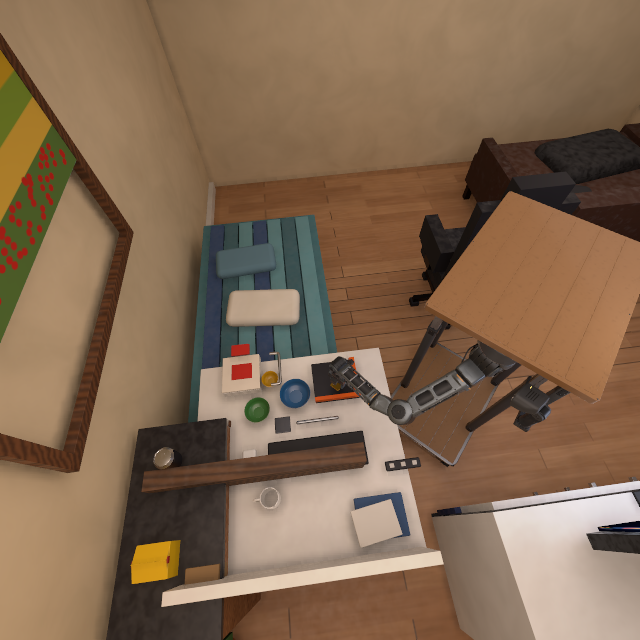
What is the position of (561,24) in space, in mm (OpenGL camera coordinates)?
(2126, 2601, -2980)

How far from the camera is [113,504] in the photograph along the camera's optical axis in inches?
56.47

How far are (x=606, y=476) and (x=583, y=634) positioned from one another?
1.495m

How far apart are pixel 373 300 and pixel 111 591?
248.3 centimetres

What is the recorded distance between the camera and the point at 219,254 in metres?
2.559

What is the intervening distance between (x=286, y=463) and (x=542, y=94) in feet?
14.157

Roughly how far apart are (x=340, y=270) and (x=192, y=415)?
1862mm

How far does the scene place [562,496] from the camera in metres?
1.417

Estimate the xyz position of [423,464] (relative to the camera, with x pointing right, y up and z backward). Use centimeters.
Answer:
(71.1, -99.2, -232.5)

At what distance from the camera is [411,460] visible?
1622mm

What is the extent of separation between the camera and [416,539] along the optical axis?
1.469 metres

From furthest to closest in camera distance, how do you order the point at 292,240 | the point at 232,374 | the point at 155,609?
the point at 292,240, the point at 232,374, the point at 155,609

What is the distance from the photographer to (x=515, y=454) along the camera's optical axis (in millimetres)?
2344

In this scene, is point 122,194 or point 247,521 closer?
point 247,521

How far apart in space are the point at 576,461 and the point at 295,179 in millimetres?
3694

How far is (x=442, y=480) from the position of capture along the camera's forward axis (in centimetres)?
227.1

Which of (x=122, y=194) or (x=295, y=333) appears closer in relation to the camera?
(x=122, y=194)

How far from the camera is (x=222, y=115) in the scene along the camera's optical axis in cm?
327.5

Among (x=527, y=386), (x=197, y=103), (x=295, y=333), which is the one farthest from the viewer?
(x=197, y=103)

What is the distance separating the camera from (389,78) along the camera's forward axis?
317.9cm

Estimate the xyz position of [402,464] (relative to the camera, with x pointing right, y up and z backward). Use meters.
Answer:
(0.392, -0.687, -1.610)

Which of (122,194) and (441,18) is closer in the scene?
(122,194)

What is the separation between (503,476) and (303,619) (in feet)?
4.979
